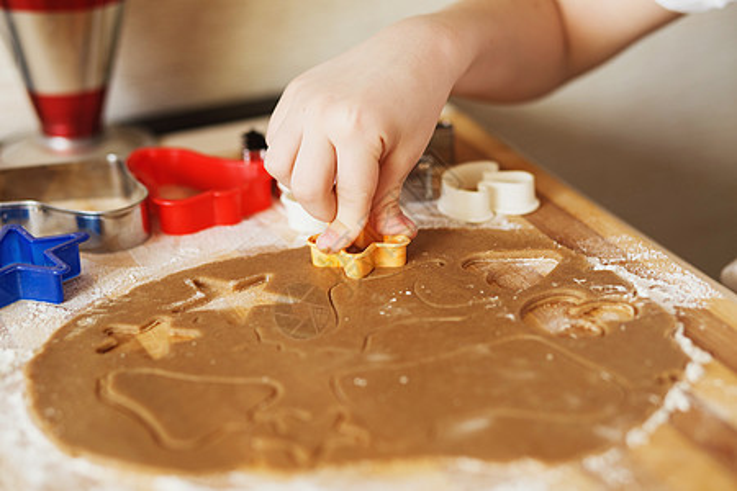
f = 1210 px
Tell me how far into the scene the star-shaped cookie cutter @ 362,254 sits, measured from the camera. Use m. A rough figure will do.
0.54 m

